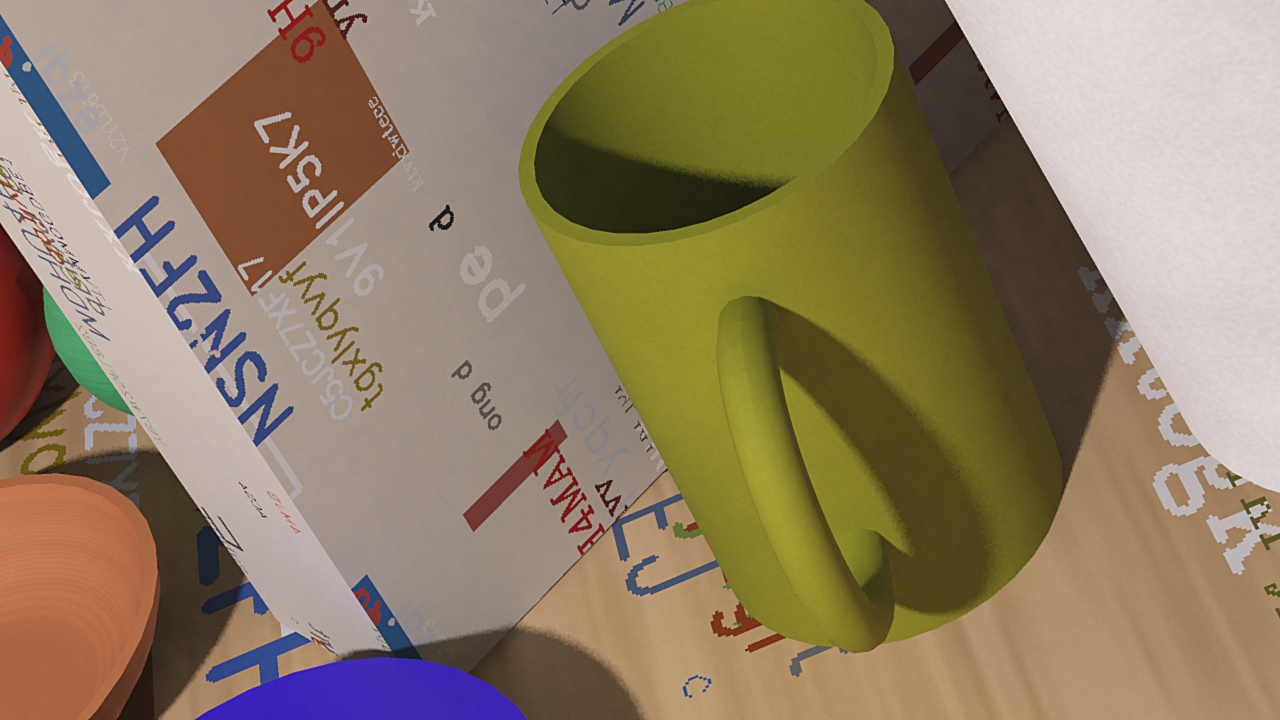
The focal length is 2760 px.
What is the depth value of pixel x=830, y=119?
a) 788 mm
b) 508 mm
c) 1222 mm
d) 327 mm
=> b
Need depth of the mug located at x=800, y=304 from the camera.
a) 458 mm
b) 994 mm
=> a
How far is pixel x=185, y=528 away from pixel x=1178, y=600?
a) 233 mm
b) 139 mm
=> a
